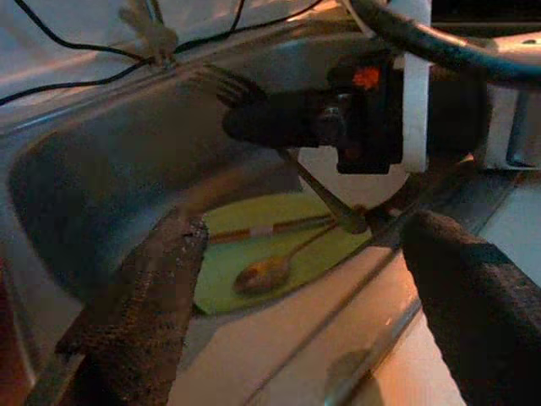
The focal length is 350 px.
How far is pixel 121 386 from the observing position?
6.0 cm

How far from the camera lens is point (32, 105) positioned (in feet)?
1.24

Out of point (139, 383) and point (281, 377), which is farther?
point (281, 377)

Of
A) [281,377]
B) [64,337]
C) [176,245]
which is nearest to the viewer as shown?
[64,337]

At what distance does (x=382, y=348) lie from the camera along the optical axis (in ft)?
0.37

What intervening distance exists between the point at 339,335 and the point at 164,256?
73 millimetres

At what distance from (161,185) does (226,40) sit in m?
0.23

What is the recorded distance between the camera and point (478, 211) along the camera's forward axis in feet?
0.51

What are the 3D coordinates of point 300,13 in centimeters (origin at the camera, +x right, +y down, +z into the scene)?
(4.6, -32.3, 57.9)

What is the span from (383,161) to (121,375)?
13.8 cm

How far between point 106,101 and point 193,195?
6.31 inches

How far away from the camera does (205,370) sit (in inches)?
4.64

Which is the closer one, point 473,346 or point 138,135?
point 473,346

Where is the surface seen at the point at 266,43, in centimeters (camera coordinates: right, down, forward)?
(-1.0, -23.5, 50.1)

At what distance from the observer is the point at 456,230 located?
84 millimetres

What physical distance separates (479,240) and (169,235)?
0.07m

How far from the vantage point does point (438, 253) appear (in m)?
0.08

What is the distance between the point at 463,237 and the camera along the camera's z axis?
0.263ft

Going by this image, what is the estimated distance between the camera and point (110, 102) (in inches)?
15.34

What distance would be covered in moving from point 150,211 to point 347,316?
1.226 feet

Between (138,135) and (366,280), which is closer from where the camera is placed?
(366,280)

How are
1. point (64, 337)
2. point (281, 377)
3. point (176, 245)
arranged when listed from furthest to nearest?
point (281, 377), point (176, 245), point (64, 337)

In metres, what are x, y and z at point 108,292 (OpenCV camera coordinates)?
(-0.031, 0.016, 0.064)
